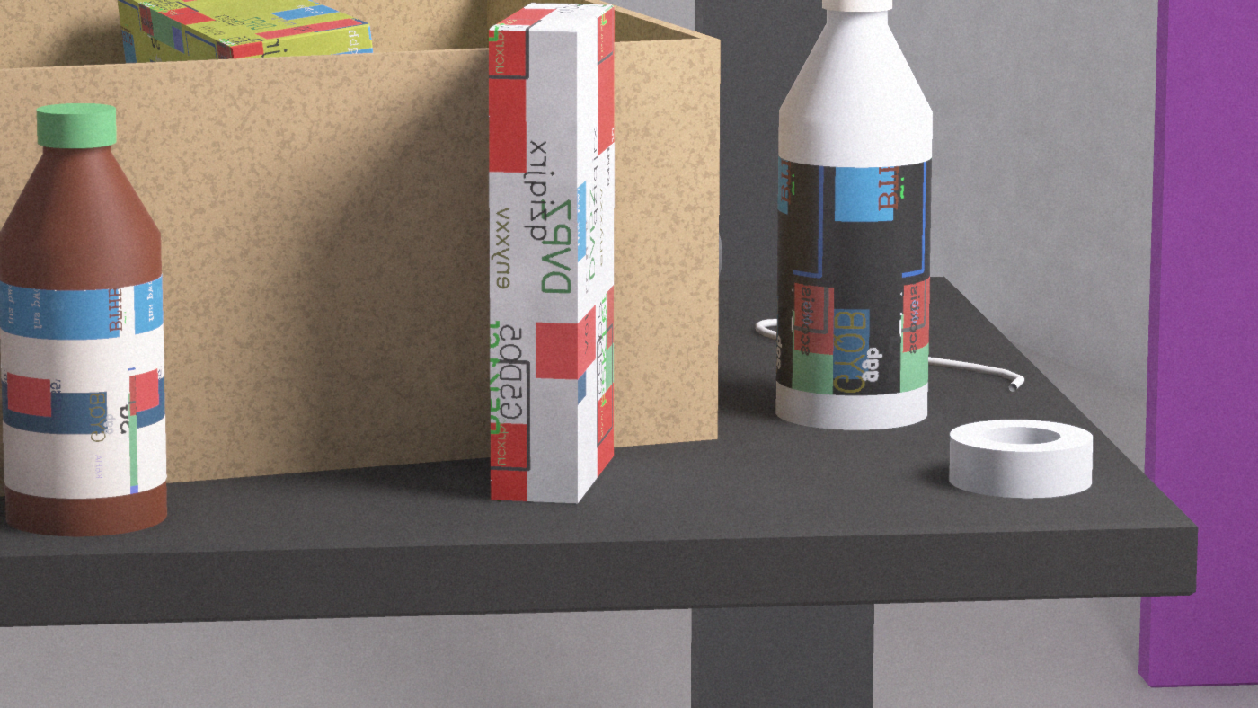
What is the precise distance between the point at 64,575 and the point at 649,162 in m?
0.313

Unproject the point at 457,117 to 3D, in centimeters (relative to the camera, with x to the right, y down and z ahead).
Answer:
(-7.0, -9.6, 162.1)

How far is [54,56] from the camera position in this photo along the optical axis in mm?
1857

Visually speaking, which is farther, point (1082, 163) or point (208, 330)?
point (1082, 163)

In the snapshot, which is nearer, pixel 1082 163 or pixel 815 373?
pixel 815 373

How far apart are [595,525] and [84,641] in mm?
3098

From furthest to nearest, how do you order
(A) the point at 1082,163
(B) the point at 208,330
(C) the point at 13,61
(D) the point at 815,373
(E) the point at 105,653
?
(A) the point at 1082,163, (E) the point at 105,653, (C) the point at 13,61, (D) the point at 815,373, (B) the point at 208,330

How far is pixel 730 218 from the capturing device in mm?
3247

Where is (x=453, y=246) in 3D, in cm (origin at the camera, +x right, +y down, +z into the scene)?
(-7.2, -4.4, 163.1)

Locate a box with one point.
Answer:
[551,251]

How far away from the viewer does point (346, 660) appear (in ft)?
14.741

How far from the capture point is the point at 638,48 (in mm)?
1642

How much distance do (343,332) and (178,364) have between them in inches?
2.74

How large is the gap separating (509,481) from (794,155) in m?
0.215

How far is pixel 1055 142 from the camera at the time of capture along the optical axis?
6.085 meters

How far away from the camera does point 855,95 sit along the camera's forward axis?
168.2 centimetres

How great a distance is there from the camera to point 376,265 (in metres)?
1.621

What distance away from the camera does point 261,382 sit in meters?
1.613

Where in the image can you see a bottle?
[854,230]
